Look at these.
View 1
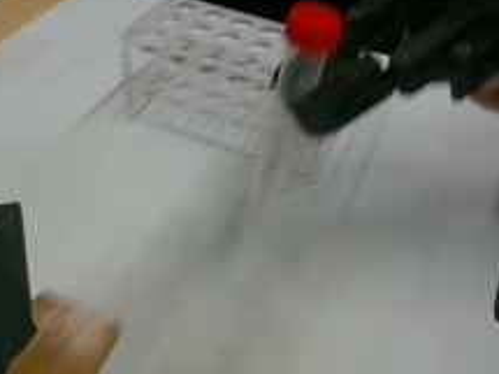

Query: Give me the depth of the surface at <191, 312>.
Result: Approx. 28.6 cm
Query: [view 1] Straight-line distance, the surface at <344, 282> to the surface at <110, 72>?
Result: Approx. 27.4 cm
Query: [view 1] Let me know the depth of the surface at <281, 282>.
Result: Approx. 30.7 cm
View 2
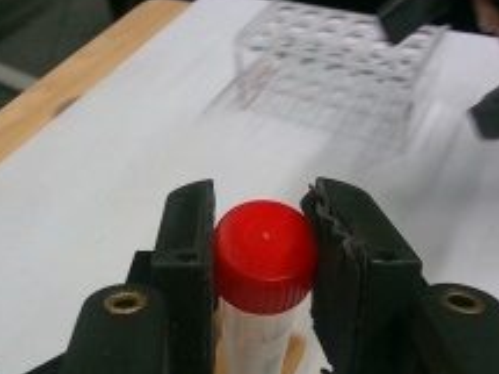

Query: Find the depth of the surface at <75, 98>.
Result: Approx. 54.8 cm
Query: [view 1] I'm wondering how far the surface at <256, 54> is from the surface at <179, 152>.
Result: Approx. 9.0 cm
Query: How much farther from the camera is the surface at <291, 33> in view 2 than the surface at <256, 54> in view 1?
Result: 7.7 cm
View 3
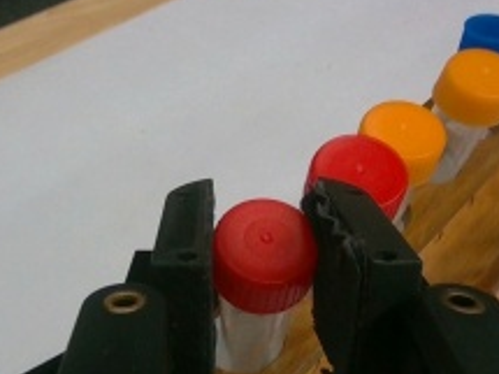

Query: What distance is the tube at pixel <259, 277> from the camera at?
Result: Approx. 8.2 cm
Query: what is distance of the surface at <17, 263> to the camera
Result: Approx. 24.5 cm
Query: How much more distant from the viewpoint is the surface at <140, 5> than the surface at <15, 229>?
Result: Approx. 19.0 cm
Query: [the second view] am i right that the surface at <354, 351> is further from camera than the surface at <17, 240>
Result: No
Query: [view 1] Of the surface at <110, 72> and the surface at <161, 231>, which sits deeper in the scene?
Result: The surface at <110, 72>
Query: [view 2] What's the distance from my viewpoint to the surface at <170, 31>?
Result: Approx. 59.4 cm
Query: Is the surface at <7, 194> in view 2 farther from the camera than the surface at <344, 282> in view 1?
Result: Yes
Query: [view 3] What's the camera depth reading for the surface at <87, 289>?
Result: Approx. 23.6 cm
